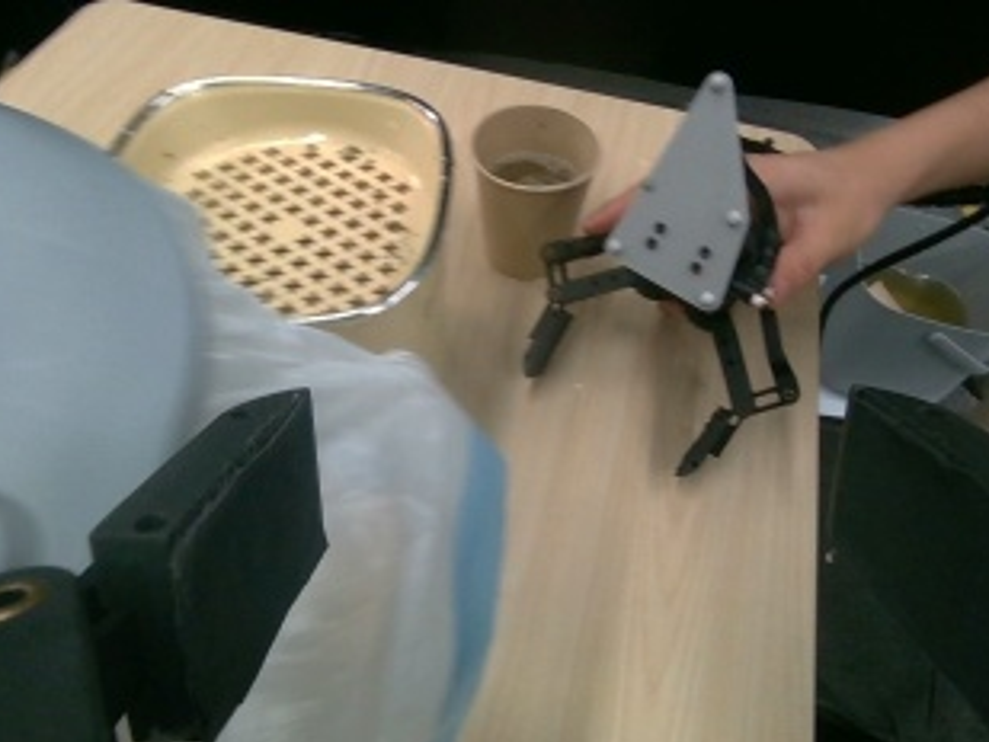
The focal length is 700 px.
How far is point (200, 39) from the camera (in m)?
0.546
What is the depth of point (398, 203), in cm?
31.9
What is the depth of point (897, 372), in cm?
92.7
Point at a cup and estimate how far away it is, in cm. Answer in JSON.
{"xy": [536, 145], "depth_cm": 41.3}
